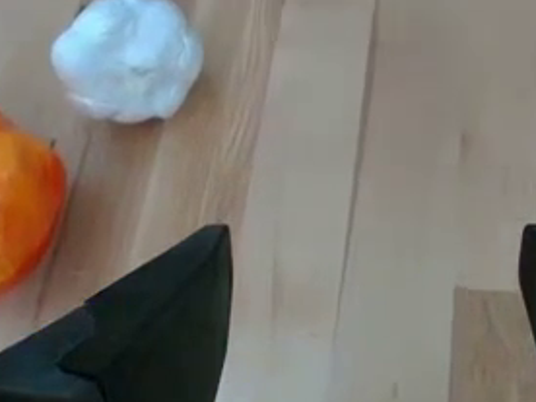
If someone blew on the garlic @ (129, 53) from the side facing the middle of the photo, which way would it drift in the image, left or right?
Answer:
left
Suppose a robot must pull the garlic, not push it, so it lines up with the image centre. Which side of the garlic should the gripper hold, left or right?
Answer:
right
